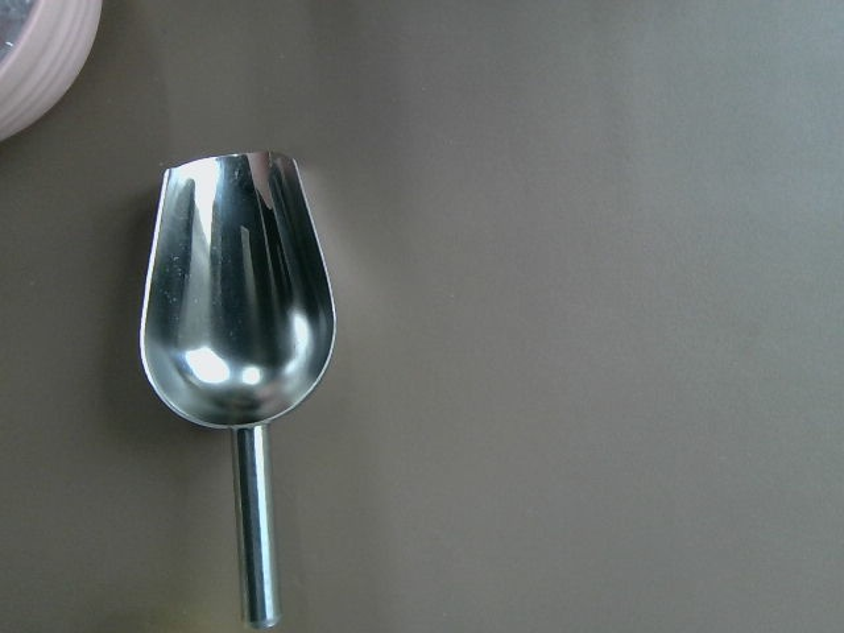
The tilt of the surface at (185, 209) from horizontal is 21 degrees.
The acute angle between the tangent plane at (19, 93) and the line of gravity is 13 degrees.
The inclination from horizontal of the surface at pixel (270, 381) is 28 degrees.
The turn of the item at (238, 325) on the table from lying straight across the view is 89 degrees.
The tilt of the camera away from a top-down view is 3 degrees.
